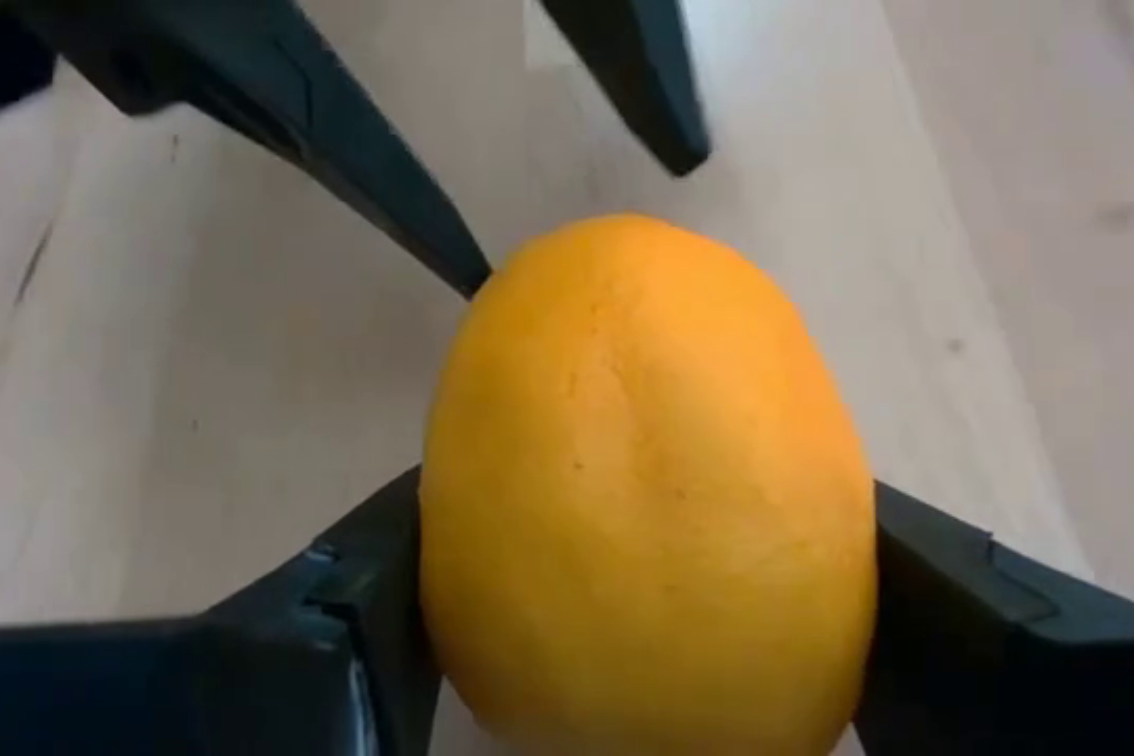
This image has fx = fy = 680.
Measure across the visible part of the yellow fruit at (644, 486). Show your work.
Real size: about 5.1 cm
Edge pixels: (423, 486), (872, 486)
Apparent size = 872 - 423 = 449 px
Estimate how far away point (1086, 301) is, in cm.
13.4
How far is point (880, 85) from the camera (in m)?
0.17
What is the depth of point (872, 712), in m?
0.08
